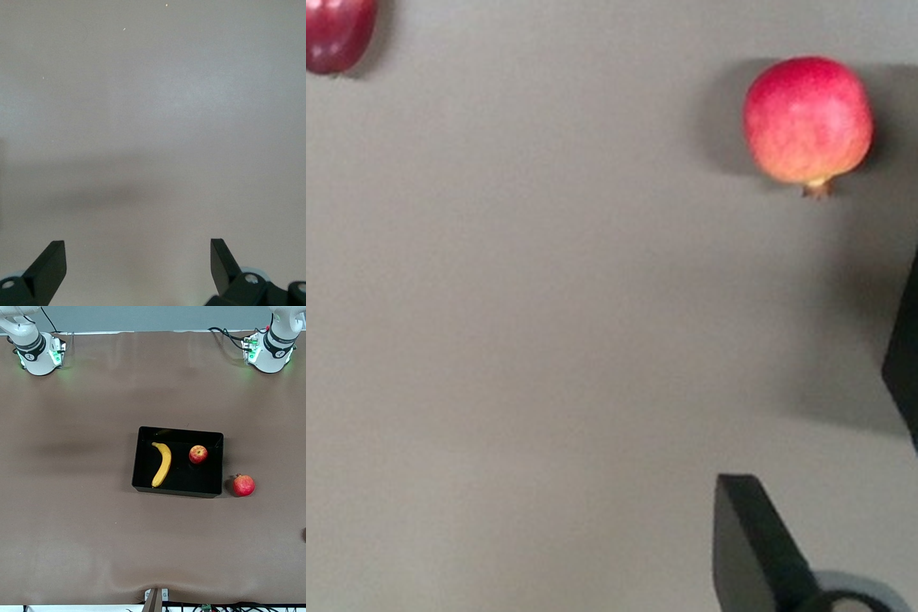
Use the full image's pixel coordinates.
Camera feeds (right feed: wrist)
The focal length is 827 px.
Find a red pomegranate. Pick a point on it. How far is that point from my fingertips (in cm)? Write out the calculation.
Where the fingertips would meet: at (471, 518), depth ≈ 16.4 cm
Red pomegranate: at (808, 122), depth ≈ 47.9 cm
Forward = object depth - fingertip depth = 47.9 - 16.4 = 31.5 cm
Right of the fingertips ≈ 17.6 cm
Down from the fingertips ≈ -11.1 cm
Total distance = √(forward² + right² + down²) = √(31.5² + 17.6² + (-11.1)²) = 37.8 cm
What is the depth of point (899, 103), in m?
0.537
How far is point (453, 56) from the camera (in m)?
0.564
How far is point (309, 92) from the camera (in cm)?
58.0
